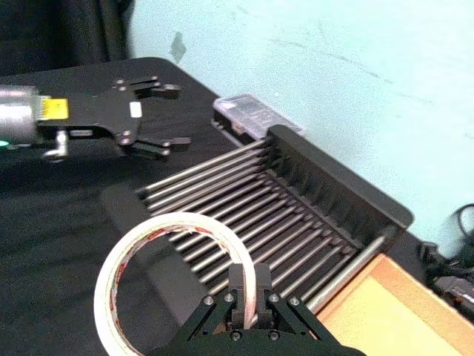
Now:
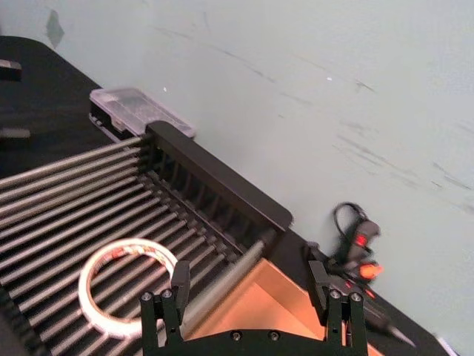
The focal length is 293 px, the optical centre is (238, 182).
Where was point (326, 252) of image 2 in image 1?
[445, 253]
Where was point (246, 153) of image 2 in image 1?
[358, 152]
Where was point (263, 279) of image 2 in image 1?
[379, 273]
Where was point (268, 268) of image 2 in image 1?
[386, 263]
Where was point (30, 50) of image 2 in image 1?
[160, 67]
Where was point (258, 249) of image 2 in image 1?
[379, 245]
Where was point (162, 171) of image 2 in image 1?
[279, 169]
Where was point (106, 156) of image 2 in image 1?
[236, 157]
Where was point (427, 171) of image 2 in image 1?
out of view
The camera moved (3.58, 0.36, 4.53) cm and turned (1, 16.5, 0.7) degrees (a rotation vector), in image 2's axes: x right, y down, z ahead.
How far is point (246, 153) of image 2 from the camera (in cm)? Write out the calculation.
Same point in image 1: (358, 152)
Lens distortion: small
Corrected for the turn = (358, 152) rotated by (-1, -16.5, -0.7) degrees = (267, 158)
Shift in x = 267 - 246 = 21 px
Pixels from centre = 267 - 238 = 29 px
Depth = (focal length · move right - pixels from centre · move ahead) / shift = (293 · 3.58 - 29 · 4.53) / 21 = (1048.94 - 131.37) / 21 = 917.57 / 21 = 43.7 cm
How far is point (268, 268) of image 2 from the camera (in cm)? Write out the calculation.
Same point in image 1: (386, 263)
Lens distortion: small
Corrected for the turn = (386, 263) rotated by (-1, -16.5, -0.7) degrees = (293, 260)
Shift in x = 293 - 268 = 25 px
Pixels from centre = 293 - 238 = 55 px
Depth = (focal length · move right - pixels from centre · move ahead) / shift = (293 · 3.58 - 55 · 4.53) / 25 = (1048.94 - 249.15) / 25 = 799.79 / 25 = 32.0 cm
